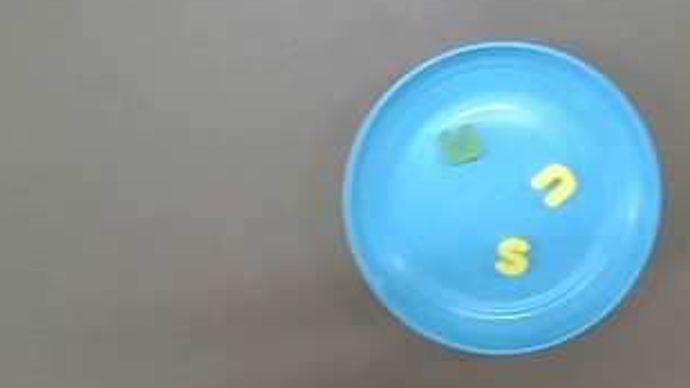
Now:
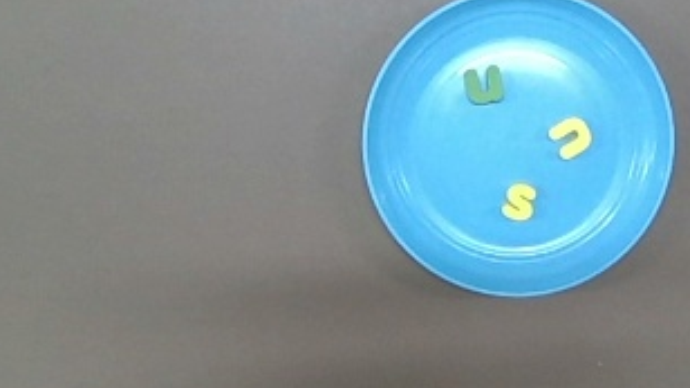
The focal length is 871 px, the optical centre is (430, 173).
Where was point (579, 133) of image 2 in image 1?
[562, 179]
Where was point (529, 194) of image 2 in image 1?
[521, 246]
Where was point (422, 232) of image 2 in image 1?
[419, 301]
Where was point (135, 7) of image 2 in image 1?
[95, 116]
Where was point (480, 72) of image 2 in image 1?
[454, 132]
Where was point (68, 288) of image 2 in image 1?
out of view
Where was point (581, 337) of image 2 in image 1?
[593, 381]
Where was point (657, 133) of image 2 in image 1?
[640, 168]
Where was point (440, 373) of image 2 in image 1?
out of view
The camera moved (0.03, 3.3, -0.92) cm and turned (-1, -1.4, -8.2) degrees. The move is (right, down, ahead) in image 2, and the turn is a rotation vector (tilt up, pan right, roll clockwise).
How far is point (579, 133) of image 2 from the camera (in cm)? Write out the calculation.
Same point in image 1: (562, 179)
Lens distortion: small
With the camera's turn undone = (562, 179) rotated by (1, 1.4, 8.2) degrees = (583, 184)
Parallax in y = 184 - 133 = 51 px
Pixels from centre = 184 - 173 = 11 px
Depth = (focal length * move down - pixels from centre * move ahead) / parallax = (871 * 3.3 - 11 * (-0.92)) / 51 = (2874.3 - (-10.12)) / 51 = 2884.42 / 51 = 56.6 cm
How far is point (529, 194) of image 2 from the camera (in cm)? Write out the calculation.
Same point in image 1: (521, 246)
Lens distortion: small
With the camera's turn undone = (521, 246) rotated by (1, 1.4, 8.2) degrees = (532, 245)
Parallax in y = 245 - 194 = 51 px
Pixels from centre = 245 - 173 = 72 px
Depth = (focal length * move down - pixels from centre * move ahead) / parallax = (871 * 3.3 - 72 * (-0.92)) / 51 = (2874.3 - (-66.24)) / 51 = 2940.54 / 51 = 57.7 cm
